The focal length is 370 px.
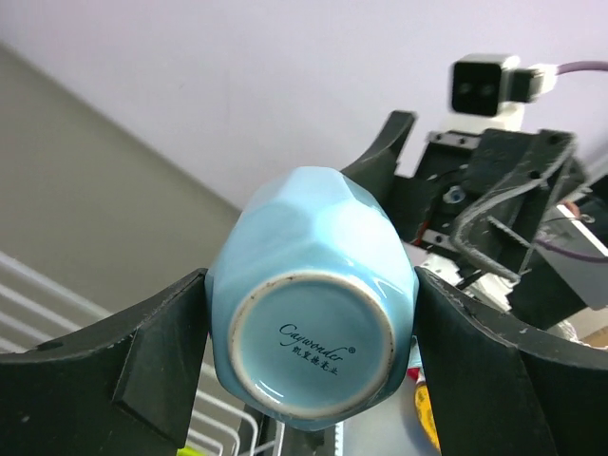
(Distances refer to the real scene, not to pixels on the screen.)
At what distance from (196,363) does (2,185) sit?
0.493 m

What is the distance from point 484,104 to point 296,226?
24.7 centimetres

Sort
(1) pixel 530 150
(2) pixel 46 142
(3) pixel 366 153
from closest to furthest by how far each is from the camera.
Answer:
(1) pixel 530 150 → (3) pixel 366 153 → (2) pixel 46 142

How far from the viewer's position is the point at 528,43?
1.931 ft

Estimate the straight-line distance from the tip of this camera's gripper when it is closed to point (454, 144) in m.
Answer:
0.204

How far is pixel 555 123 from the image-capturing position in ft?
2.189

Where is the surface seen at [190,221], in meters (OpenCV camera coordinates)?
(-0.207, -0.012, 0.647)

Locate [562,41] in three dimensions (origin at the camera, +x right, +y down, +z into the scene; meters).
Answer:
(0.404, -0.298, 0.583)

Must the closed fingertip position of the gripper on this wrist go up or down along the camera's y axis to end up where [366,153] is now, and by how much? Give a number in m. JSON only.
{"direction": "up", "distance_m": 0.076}

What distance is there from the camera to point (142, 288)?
0.500m

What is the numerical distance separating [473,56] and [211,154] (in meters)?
0.553

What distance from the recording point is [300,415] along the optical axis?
0.365 feet

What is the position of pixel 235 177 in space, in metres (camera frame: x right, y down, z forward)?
(-0.150, -0.105, 0.757)

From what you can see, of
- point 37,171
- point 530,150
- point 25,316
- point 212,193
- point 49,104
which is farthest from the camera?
point 212,193

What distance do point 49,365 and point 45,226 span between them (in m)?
0.502

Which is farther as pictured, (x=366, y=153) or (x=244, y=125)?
(x=244, y=125)

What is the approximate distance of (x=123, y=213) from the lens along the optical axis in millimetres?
561

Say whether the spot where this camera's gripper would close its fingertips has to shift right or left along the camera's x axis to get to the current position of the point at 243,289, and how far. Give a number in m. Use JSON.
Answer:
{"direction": "left", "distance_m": 0.019}

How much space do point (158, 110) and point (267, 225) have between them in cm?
67.9

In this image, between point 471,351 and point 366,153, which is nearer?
point 471,351

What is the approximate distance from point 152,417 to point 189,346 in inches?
1.11

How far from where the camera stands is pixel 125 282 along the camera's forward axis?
1.602ft

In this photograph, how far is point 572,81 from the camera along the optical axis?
627 mm

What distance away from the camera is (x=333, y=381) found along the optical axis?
0.110 metres

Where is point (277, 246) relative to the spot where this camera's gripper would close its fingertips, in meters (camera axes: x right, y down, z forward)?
(-0.010, -0.014, -0.043)

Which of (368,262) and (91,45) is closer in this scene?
(368,262)

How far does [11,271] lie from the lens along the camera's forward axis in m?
0.406
